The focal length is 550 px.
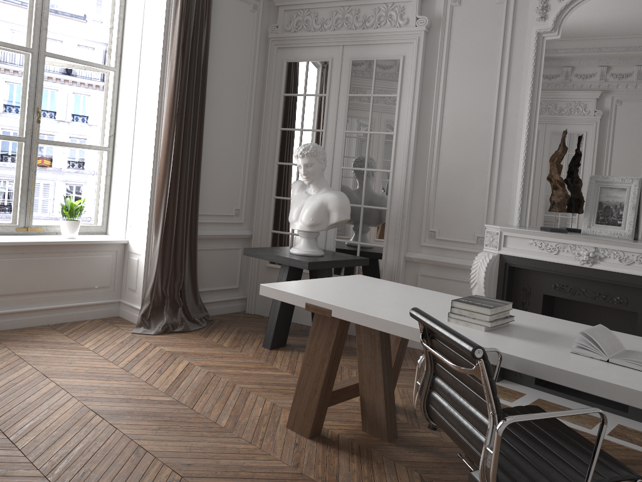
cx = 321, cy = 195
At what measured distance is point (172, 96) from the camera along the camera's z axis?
4.69 metres

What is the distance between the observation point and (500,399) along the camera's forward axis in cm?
372

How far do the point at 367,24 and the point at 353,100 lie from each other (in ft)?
2.23

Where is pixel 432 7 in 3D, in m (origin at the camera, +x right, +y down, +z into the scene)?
(0.97, -1.64, 4.81)

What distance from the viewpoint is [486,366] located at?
1540mm

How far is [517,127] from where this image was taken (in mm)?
4472

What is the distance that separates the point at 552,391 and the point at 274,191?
9.62ft

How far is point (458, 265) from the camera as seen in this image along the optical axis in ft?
15.1

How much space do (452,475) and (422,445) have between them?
1.00 feet

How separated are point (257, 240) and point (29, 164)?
83.4 inches

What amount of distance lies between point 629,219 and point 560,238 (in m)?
0.50

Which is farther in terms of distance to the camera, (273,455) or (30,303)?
(30,303)

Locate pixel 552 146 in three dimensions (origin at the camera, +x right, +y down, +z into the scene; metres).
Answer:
(1.77, -0.38, 4.24)

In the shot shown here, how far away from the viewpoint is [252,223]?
559 cm

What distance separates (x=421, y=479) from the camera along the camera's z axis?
2.59m

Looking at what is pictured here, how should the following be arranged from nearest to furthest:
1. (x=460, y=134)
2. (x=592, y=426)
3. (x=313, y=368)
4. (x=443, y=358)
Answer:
1. (x=443, y=358)
2. (x=313, y=368)
3. (x=592, y=426)
4. (x=460, y=134)

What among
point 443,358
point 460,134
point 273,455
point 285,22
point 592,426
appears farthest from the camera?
point 285,22

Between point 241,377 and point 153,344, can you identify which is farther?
point 153,344

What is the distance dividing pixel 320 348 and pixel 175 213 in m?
2.32

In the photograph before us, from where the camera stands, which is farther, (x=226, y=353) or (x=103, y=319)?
(x=103, y=319)

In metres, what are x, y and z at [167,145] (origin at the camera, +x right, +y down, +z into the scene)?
(-1.30, -0.43, 4.68)

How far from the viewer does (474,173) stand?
182 inches

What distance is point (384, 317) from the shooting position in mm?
2533
